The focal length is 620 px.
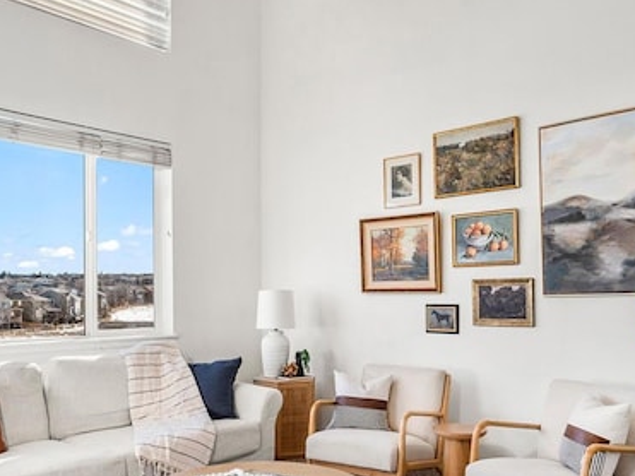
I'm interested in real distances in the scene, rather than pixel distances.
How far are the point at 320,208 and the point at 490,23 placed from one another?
189 centimetres

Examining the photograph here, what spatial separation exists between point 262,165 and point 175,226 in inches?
43.4

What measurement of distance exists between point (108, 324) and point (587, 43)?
12.5 feet

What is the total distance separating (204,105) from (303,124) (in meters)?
0.86

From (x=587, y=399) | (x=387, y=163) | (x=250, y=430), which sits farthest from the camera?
(x=387, y=163)

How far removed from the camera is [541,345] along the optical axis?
3.96 meters

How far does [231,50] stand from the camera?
18.2 feet

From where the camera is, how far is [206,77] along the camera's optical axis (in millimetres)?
5327

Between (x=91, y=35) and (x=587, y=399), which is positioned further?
(x=91, y=35)

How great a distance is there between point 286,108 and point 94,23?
1721 mm

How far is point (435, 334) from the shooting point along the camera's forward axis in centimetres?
449

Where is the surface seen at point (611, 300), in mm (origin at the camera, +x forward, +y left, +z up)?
(3699, -1727, -372)

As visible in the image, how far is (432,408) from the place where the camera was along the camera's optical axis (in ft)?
13.5

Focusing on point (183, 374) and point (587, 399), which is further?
point (183, 374)

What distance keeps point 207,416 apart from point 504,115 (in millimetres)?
2784

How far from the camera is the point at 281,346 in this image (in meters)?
4.89

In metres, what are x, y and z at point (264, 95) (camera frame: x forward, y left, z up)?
(5.74, 0.49, 1.30)

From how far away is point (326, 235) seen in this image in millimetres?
5209

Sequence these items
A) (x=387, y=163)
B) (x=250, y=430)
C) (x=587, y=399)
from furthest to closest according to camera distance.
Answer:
1. (x=387, y=163)
2. (x=250, y=430)
3. (x=587, y=399)

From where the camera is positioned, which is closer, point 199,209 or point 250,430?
point 250,430

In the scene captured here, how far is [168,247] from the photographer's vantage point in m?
5.04

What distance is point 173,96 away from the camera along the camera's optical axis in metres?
5.07

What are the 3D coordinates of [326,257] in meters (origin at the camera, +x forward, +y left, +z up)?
(5.20, -0.07, -0.17)
